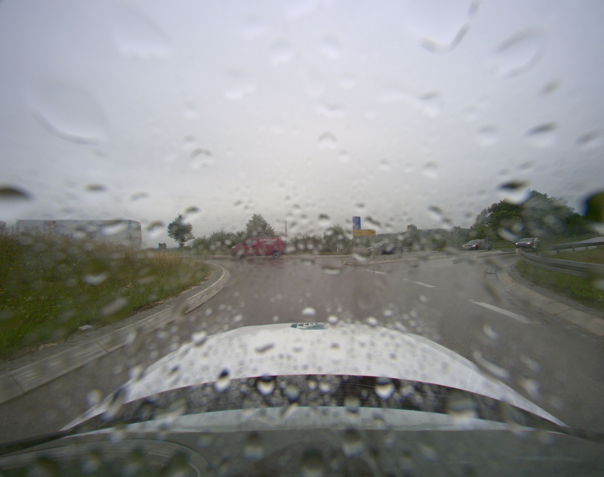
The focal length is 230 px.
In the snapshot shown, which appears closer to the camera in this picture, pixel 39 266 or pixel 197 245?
pixel 39 266

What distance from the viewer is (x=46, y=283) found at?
448cm

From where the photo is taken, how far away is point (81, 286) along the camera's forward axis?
5775 mm

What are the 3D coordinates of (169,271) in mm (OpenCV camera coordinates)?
(-4899, 1216, 8088)

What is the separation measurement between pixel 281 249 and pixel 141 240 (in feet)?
44.2

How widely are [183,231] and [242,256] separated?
19509 millimetres

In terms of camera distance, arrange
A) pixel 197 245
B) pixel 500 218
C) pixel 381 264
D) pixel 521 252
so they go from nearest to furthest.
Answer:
pixel 521 252 < pixel 381 264 < pixel 197 245 < pixel 500 218

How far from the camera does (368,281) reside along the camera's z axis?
8.03 m

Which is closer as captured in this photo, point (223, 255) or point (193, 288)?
point (193, 288)

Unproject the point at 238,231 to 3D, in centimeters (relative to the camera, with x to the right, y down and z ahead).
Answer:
(-1107, -92, 3711)

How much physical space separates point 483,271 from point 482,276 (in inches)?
56.3

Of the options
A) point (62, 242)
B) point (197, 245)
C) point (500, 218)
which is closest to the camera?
point (62, 242)

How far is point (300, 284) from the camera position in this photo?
7722mm

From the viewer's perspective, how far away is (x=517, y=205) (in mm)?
62242

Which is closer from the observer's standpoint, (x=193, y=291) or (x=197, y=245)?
(x=193, y=291)

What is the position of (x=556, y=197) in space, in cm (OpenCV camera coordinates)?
(8025, -1266, 7253)

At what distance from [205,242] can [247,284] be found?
2756cm

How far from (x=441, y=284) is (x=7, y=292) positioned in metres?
10.7

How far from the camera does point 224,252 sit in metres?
27.2

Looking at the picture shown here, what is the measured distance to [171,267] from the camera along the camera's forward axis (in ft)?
29.1

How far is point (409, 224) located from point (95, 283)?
132 feet

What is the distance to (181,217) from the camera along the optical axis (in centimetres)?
3474

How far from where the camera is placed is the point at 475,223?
69.2m
